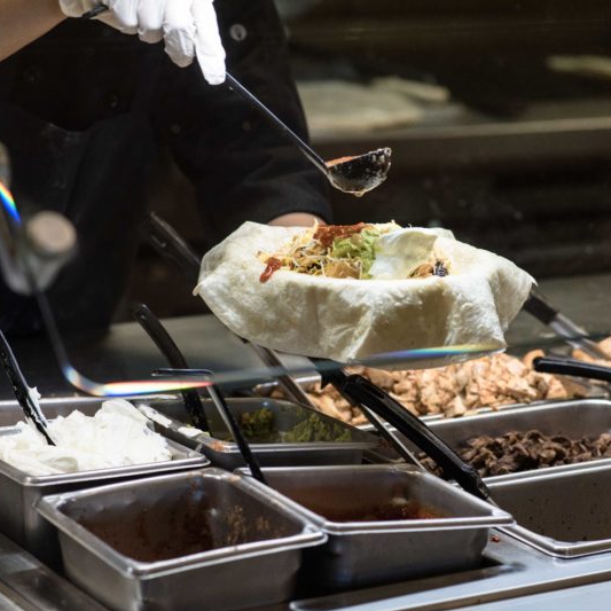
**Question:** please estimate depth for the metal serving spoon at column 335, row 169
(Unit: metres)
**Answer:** Roughly 1.61 m.

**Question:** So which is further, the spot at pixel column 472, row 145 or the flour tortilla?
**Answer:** It's the spot at pixel column 472, row 145.

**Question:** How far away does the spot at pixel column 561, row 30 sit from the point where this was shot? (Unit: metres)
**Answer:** I'd say 2.26 m.

